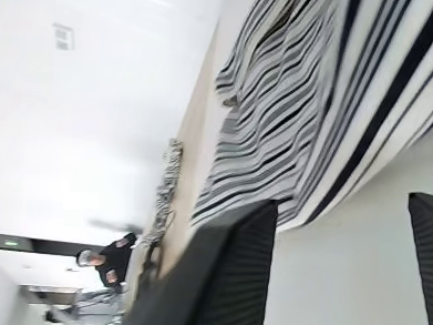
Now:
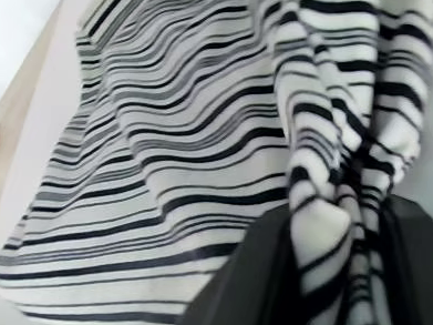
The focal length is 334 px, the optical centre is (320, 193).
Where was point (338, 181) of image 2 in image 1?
moved
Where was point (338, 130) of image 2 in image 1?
moved
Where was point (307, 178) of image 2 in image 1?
moved
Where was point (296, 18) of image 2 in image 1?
moved
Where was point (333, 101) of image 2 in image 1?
moved
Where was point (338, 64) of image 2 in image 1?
moved
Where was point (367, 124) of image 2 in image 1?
moved
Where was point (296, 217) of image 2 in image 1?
moved
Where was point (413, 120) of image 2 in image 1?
moved
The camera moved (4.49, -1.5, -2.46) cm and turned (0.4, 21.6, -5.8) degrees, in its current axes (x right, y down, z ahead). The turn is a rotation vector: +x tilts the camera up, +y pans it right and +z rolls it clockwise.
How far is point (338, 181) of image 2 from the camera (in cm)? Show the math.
Same point in image 1: it moved, so can't triangulate
Estimated depth ~ 7.9 cm
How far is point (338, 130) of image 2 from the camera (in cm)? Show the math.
Same point in image 1: it moved, so can't triangulate
Estimated depth ~ 8.3 cm
